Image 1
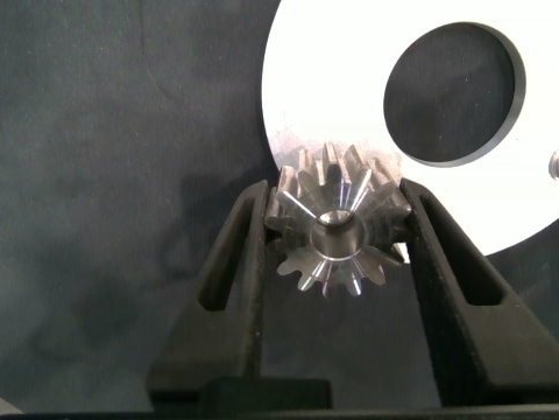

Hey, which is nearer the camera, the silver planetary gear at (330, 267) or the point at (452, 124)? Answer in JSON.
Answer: {"estimate": "silver planetary gear at (330, 267)"}
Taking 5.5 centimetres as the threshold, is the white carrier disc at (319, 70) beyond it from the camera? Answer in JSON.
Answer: {"estimate": true}
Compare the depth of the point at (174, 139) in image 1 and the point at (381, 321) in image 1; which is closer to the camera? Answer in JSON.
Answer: {"estimate": "point at (174, 139) in image 1"}
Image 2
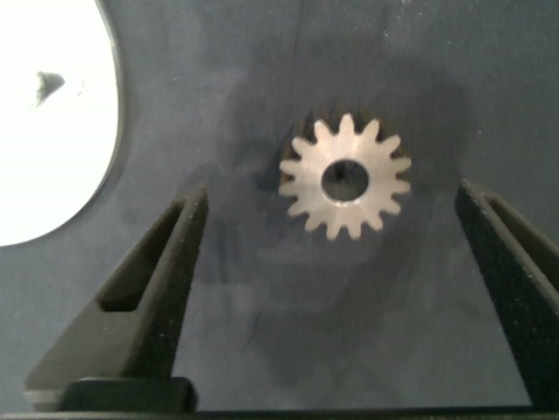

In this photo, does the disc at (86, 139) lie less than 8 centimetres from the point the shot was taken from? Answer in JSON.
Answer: {"estimate": false}
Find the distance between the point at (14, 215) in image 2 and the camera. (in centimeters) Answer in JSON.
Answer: {"estimate_cm": 15.3}
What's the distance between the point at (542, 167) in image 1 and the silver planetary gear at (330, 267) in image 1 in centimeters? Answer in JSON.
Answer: {"estimate_cm": 9.6}
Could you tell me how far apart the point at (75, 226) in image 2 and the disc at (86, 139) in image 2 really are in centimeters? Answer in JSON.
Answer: {"estimate_cm": 4.4}
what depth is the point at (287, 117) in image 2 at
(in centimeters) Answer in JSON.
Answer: {"estimate_cm": 13.5}
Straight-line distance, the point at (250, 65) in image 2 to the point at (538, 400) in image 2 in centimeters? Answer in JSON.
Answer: {"estimate_cm": 12.2}
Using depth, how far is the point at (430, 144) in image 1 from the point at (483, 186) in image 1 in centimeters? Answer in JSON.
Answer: {"estimate_cm": 2.7}
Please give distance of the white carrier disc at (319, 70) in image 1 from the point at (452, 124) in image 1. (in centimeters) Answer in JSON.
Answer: {"estimate_cm": 5.5}
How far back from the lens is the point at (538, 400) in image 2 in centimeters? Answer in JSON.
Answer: {"estimate_cm": 7.8}
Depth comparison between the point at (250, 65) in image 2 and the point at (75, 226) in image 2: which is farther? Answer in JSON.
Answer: {"estimate": "point at (75, 226) in image 2"}
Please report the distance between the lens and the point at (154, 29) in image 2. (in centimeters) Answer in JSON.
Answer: {"estimate_cm": 12.5}
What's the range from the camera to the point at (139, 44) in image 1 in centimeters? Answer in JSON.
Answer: {"estimate_cm": 13.8}
